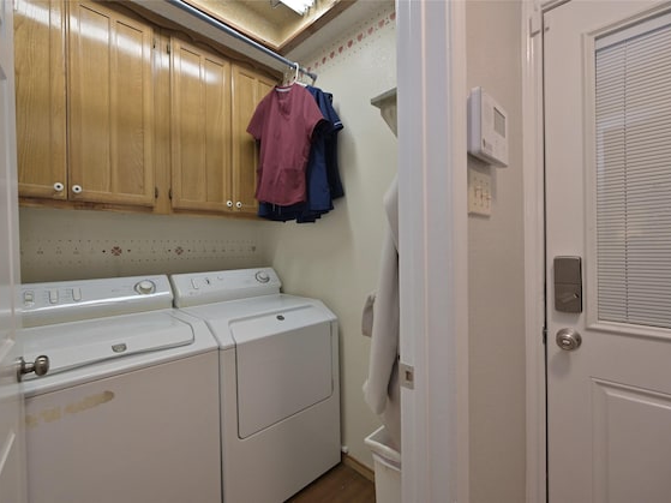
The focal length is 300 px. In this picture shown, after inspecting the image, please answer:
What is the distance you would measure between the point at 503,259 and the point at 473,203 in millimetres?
296

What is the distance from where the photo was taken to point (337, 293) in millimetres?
1912

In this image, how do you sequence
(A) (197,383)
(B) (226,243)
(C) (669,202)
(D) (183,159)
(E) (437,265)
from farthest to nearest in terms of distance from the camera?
(B) (226,243), (D) (183,159), (A) (197,383), (C) (669,202), (E) (437,265)

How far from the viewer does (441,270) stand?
2.25ft

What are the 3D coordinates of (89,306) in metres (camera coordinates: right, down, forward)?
(-1.16, 0.26, 1.35)

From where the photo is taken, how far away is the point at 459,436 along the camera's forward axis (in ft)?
2.26

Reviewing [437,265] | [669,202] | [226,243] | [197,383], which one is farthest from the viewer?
[226,243]

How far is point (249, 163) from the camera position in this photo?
78.5 inches

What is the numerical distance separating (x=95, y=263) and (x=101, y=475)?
1.15m

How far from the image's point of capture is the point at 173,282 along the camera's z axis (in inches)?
66.5

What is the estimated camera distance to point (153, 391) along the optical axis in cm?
110

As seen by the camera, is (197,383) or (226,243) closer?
(197,383)

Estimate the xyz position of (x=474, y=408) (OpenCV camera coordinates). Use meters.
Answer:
(0.35, 0.40, 0.77)

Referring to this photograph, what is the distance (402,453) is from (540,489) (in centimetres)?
80

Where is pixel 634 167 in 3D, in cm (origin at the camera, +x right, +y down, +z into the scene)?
(95, -27, 99)

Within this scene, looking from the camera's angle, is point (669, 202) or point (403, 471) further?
point (669, 202)

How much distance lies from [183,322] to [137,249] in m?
0.81

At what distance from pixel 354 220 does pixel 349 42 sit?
1.09 metres

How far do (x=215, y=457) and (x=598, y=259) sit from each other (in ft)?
5.47

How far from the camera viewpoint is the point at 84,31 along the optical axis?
135 cm

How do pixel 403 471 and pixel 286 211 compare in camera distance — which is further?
pixel 286 211

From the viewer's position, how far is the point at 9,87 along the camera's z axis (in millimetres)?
719

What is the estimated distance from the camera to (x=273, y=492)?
4.77 feet
